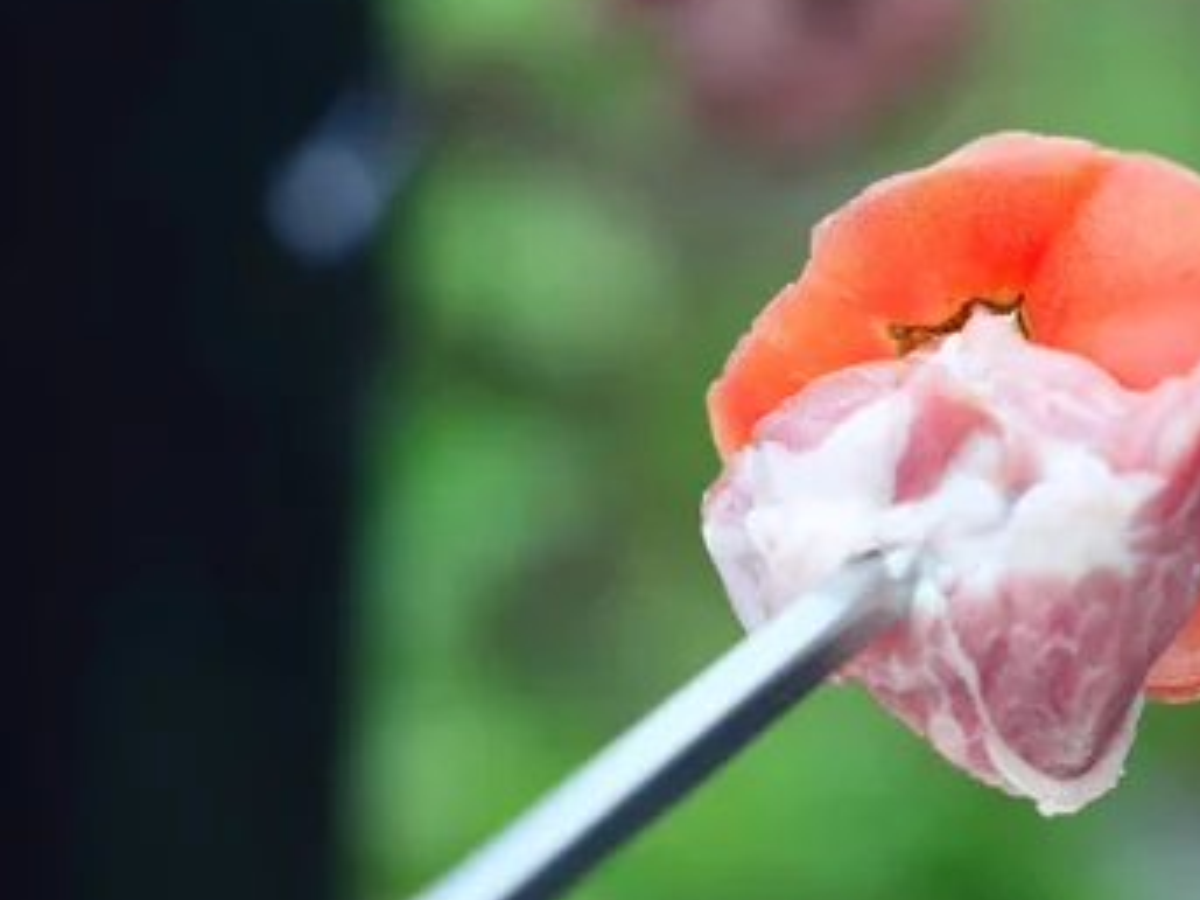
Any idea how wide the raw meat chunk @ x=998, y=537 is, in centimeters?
~4.9 cm

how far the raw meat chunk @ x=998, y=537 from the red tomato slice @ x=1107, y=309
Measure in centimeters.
~2.7 cm

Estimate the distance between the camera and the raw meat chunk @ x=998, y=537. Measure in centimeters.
~36.9 cm

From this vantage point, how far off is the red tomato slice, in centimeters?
~37.6 cm

